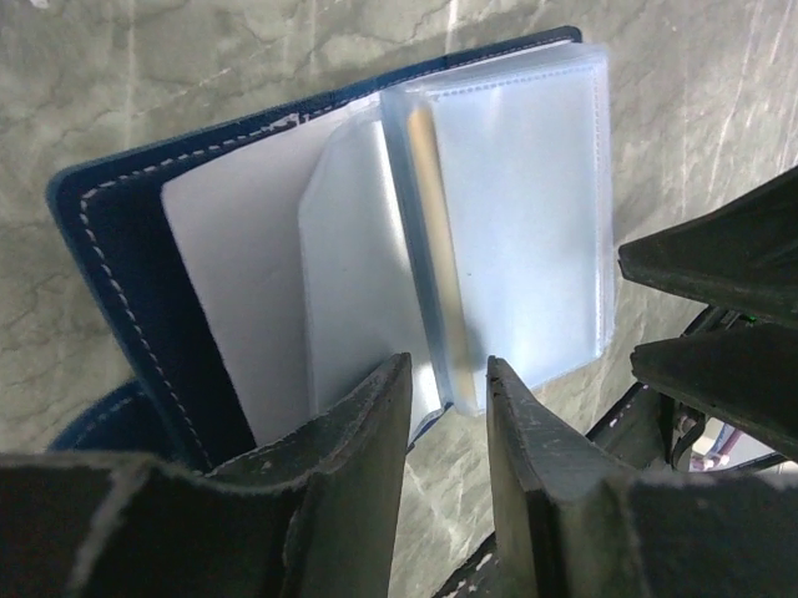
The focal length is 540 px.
Q1. What is the fingertip distance to the card holder at x=117, y=249?
A1. 0.083 m.

